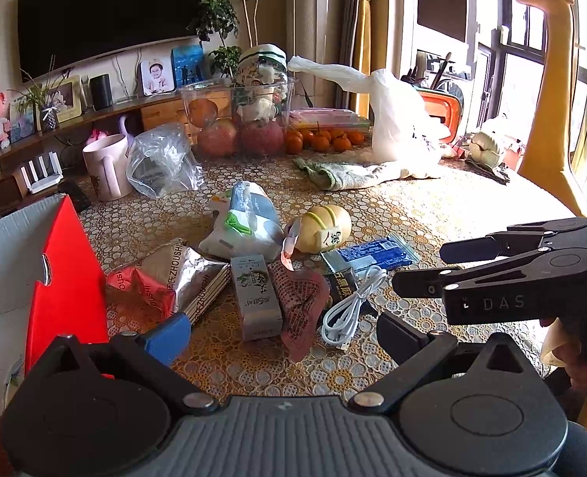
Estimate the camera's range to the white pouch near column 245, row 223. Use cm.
The depth is 28cm.
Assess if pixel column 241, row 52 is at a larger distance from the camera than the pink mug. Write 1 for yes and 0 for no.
1
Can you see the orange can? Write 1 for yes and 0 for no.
0
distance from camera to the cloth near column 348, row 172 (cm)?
It's 46cm away.
